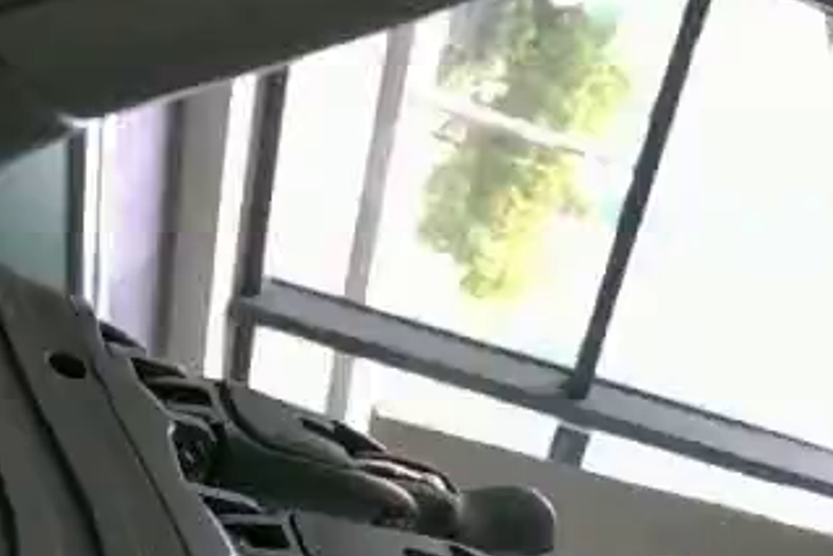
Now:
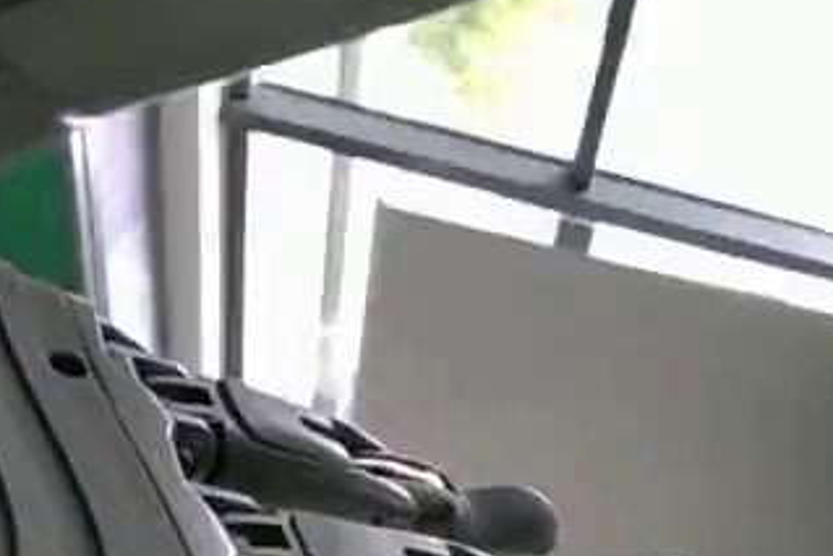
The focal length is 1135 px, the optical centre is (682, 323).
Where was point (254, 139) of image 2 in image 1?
[260, 333]
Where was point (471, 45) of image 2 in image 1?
[483, 239]
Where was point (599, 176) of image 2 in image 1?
[597, 385]
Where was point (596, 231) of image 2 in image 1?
[592, 439]
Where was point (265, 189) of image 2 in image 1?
[265, 381]
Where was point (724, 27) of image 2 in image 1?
[727, 245]
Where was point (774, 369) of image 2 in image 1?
out of view
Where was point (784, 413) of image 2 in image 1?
out of view
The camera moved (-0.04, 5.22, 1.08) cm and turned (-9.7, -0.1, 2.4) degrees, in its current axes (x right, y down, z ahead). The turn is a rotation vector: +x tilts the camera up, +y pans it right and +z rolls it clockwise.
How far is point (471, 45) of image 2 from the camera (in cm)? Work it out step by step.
Same point in image 1: (483, 239)
Lens distortion: small
With the camera's turn undone = (483, 239) rotated by (9.7, 0.1, -2.4) degrees = (472, 50)
Disparity in y = 50 − 45 = 5 px, too small to triangulate
Depth ≈ 299.1 cm
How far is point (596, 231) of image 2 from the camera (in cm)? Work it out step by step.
Same point in image 1: (592, 439)
Lens distortion: small
With the camera's turn undone = (592, 439) rotated by (9.7, 0.1, -2.4) degrees = (595, 250)
Disparity in y = 250 − 231 = 19 px
Pixels from centre = 250 − 323 = -73 px
Depth = (focal length × move down − pixels from centre × move ahead) / disparity = (1135 × 5.22 − (-73) × 1.08) / 19 = (5924.7 − (-78.84)) / 19 = 6003.54 / 19 = 316.0 cm
